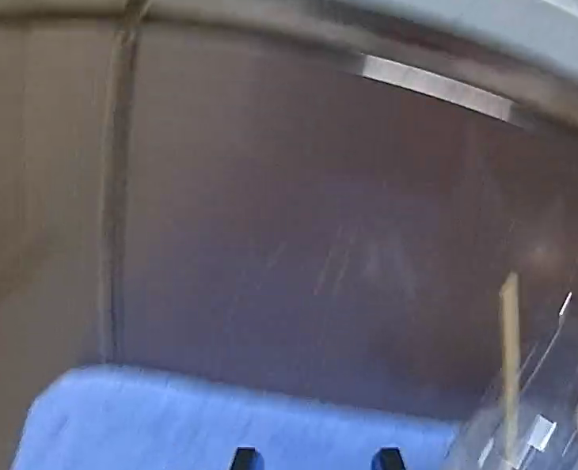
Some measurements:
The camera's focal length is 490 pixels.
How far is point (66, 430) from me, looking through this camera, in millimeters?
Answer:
298 mm
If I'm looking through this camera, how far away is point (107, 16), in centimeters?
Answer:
26.1 cm
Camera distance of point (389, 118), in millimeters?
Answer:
275 mm
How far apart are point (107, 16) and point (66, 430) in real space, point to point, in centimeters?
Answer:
27.6 cm
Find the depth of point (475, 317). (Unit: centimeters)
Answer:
32.6 cm
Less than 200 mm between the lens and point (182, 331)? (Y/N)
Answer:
N
